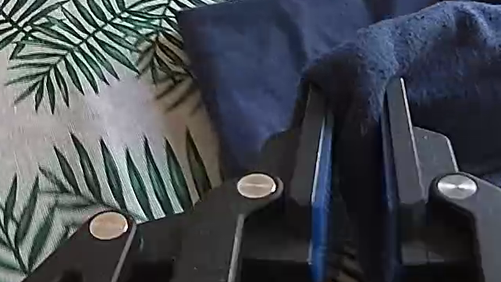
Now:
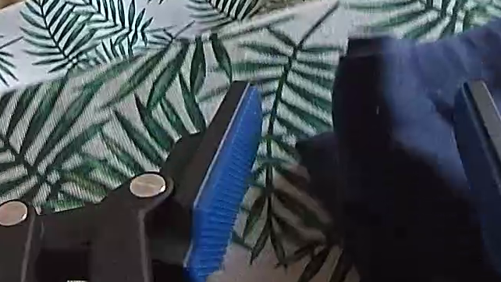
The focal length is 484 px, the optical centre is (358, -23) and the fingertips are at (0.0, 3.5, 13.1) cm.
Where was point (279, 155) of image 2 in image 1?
[166, 26]
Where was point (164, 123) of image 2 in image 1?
[101, 5]
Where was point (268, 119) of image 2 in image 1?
[163, 8]
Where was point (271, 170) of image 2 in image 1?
[159, 33]
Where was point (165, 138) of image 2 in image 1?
[100, 13]
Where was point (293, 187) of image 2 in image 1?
[171, 44]
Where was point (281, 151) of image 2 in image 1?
[167, 24]
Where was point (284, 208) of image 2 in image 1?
[163, 53]
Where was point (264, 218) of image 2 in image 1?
[149, 56]
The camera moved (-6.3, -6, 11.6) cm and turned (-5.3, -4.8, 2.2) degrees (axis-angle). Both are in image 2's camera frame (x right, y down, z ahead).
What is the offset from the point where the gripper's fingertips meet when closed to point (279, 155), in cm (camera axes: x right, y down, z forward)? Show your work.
Match in image 1: (166, 26)
Lens distortion: noticeable, but triangulation still works here
Without the rotation = (166, 26) rotated by (5.3, 4.8, -2.2) degrees = (214, -13)
Parallax in y = -13 - 155 = -168 px
Pixels from centre = -13 - (-23) = 10 px
Depth = (focal length × move down - pixels from centre × move ahead) / parallax = (484 × (-6) - 10 × 11.6) / (-168) = (-2904 - 116) / (-168) = -3020 / (-168) = 18.0 cm
Right of the camera ≈ -3.1 cm
Down from the camera ≈ 7.0 cm
Offset = (right, down, depth) - fingertips = (-3.1, 7.0, 18.0) - (0.0, 3.5, 13.1) = (-3.1, 3.5, 4.9) cm
Would the fingertips close on that exact spot? no
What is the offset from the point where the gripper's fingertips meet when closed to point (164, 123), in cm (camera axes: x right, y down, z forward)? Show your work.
Match in image 1: (101, 5)
Lens distortion: noticeable, but triangulation still works here
Without the rotation = (101, 5) rotated by (5.3, 4.8, -2.2) degrees = (152, -31)
Parallax in y = -31 - 123 = -154 px
Pixels from centre = -31 - (-23) = -8 px
Depth = (focal length × move down - pixels from centre × move ahead) / parallax = (484 × (-6) - (-8) × 11.6) / (-154) = (-2904 - (-92.8)) / (-154) = -2811.2 / (-154) = 18.3 cm
Right of the camera ≈ -8.0 cm
Down from the camera ≈ 6.0 cm
Offset = (right, down, depth) - fingertips = (-8.0, 6.0, 18.3) - (0.0, 3.5, 13.1) = (-8.0, 2.5, 5.2) cm
Would the fingertips close on that exact spot? no
